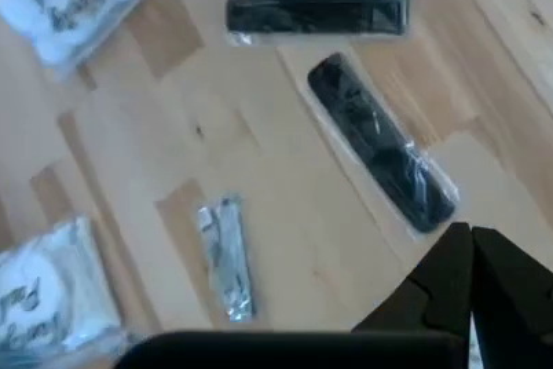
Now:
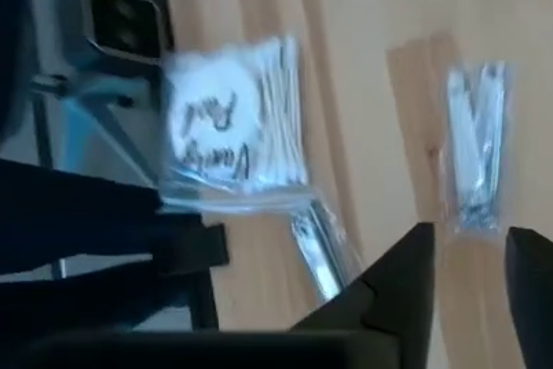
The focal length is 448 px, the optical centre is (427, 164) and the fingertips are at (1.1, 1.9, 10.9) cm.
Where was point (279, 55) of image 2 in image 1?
[71, 233]
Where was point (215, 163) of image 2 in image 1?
[33, 336]
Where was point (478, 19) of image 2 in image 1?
[209, 164]
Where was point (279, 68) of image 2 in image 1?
[72, 244]
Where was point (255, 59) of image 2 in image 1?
[52, 243]
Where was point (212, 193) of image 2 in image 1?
[41, 360]
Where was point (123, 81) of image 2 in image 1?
out of view
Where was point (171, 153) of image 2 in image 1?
out of view
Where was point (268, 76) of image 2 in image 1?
[66, 253]
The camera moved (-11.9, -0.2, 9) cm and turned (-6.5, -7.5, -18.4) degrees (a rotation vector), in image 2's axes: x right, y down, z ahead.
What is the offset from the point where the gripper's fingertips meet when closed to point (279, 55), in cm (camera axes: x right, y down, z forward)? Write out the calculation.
Match in image 1: (71, 233)
Lens distortion: small
Corrected for the turn = (71, 233) rotated by (6.5, 7.5, 18.4) degrees = (161, 82)
Disparity in x = 161 - 279 = -118 px
Pixels from centre = 161 - 427 = -266 px
Depth = (focal length · move right - pixels from centre · move ahead) / disparity = (448 · (-11.9) - (-266) · 9) / (-118) = (-5331.2 - (-2394)) / (-118) = -2937.2 / (-118) = 24.9 cm
Right of the camera = (x - centre x) · depth / focal length = (279 - 427) · 24.9 / 448 = -8.2 cm
Down from the camera = (y - centre y) · depth / focal length = (55 - 164) · 24.9 / 448 = -6.1 cm
Offset = (right, down, depth) - fingertips = (-8.2, -6.1, 24.9) - (1.1, 1.9, 10.9) = (-9.3, -8.0, 14.0) cm
Between the fingers? no
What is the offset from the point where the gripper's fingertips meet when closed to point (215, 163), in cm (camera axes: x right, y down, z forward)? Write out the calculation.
Match in image 1: (33, 336)
Lens distortion: small
Corrected for the turn = (33, 336) rotated by (6.5, 7.5, 18.4) degrees = (111, 160)
Disparity in x = 111 - 215 = -104 px
Pixels from centre = 111 - 427 = -316 px
Depth = (focal length · move right - pixels from centre · move ahead) / disparity = (448 · (-11.9) - (-316) · 9) / (-104) = (-5331.2 - (-2844)) / (-104) = -2487.2 / (-104) = 23.9 cm
Right of the camera = (x - centre x) · depth / focal length = (215 - 427) · 23.9 / 448 = -11.3 cm
Down from the camera = (y - centre y) · depth / focal length = (163 - 164) · 23.9 / 448 = -0.1 cm
Offset = (right, down, depth) - fingertips = (-11.3, -0.1, 23.9) - (1.1, 1.9, 10.9) = (-12.4, -2.0, 13.0) cm
Between the fingers? no
